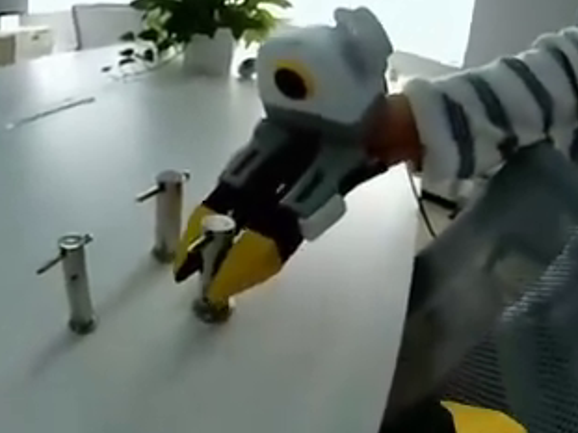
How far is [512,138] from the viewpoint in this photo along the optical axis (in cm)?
27.4

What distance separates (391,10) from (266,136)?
2397mm

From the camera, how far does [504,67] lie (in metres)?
0.273

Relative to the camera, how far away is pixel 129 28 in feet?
5.647

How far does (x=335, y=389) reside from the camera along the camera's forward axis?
8.45 inches

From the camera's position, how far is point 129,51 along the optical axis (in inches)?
31.63

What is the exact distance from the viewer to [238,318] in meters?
0.248

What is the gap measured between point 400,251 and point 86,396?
293mm

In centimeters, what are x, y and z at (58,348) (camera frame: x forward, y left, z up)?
(18.9, 13.0, -7.6)

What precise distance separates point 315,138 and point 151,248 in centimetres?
14.9

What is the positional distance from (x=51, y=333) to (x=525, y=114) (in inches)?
14.55

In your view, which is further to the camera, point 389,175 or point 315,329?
point 389,175

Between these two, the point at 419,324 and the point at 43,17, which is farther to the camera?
the point at 43,17

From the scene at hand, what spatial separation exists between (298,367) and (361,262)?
0.134 m

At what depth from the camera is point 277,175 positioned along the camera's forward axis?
0.263m

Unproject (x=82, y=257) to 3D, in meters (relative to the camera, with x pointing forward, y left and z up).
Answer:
(0.186, 0.107, -0.021)

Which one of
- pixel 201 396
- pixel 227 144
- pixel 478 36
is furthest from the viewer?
pixel 478 36

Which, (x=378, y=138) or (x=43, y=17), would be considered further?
(x=43, y=17)

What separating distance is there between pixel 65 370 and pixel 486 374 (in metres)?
0.255

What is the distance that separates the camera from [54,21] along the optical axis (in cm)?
310.9

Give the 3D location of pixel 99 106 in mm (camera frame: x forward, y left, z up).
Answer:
(598, 314, 193)

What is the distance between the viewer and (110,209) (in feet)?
1.074

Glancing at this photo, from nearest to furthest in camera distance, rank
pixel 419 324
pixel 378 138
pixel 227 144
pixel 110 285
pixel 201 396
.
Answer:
1. pixel 201 396
2. pixel 110 285
3. pixel 378 138
4. pixel 419 324
5. pixel 227 144
